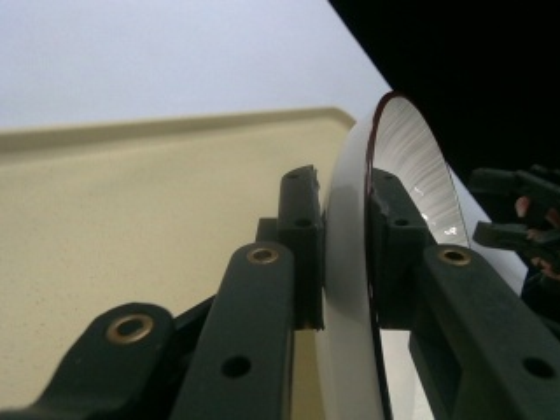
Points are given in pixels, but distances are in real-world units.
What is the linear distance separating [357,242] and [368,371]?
2.9 cm

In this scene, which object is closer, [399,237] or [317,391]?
[399,237]

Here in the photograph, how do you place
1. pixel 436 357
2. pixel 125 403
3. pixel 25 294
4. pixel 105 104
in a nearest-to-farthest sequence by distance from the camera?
pixel 125 403 < pixel 436 357 < pixel 25 294 < pixel 105 104

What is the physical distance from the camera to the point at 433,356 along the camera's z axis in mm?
70

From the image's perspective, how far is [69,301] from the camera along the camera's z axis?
15.1cm

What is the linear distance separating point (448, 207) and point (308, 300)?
0.15 meters

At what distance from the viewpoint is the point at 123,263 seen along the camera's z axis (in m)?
0.17

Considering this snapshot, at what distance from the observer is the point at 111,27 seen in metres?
0.25

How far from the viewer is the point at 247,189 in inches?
9.55

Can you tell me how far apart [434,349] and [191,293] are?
0.13m

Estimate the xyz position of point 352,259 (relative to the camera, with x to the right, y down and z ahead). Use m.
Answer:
(0.017, 0.012, 0.090)

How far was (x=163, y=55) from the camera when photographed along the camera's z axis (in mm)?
269

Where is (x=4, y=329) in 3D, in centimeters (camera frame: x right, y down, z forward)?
(-9.2, 4.0, 13.5)

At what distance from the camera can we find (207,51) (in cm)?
30.4

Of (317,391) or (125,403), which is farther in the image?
(317,391)

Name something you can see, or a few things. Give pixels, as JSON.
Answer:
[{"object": "plate", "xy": [399, 149]}]

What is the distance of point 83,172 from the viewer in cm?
18.2

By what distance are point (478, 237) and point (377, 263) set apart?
278mm
